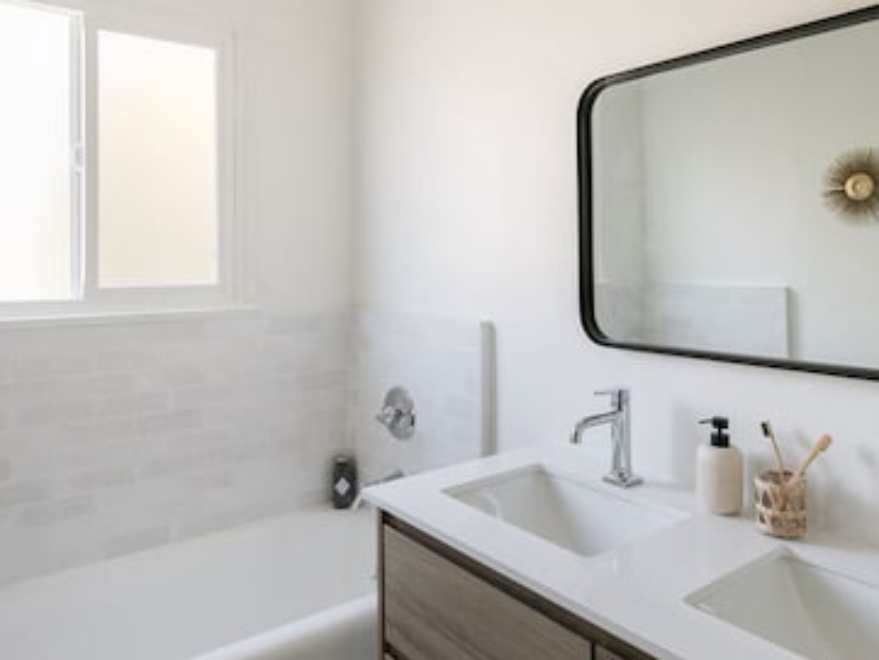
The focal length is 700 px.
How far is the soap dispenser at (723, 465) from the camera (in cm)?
136.5
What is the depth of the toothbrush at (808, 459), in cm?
126.0
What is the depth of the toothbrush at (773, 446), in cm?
137.3
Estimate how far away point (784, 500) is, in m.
1.250
